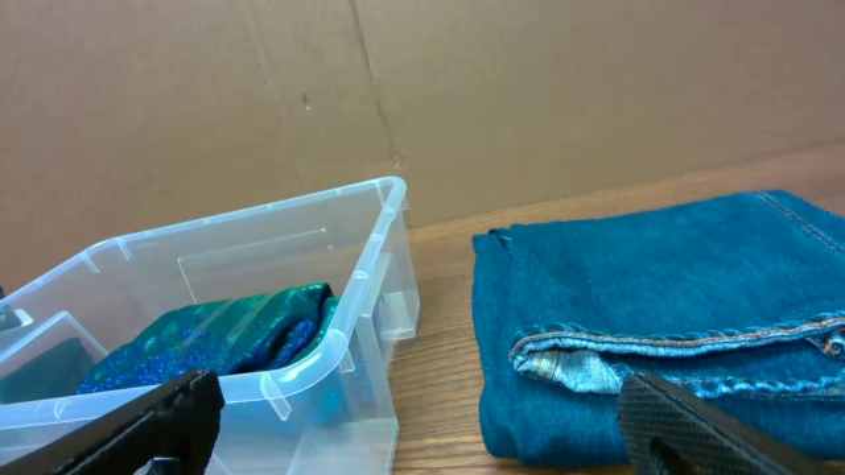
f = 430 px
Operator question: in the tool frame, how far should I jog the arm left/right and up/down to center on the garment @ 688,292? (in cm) The gripper should go 18.9 centimetres to the right and 9.0 centimetres down.
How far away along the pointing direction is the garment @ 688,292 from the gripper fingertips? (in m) 0.186 metres or so.
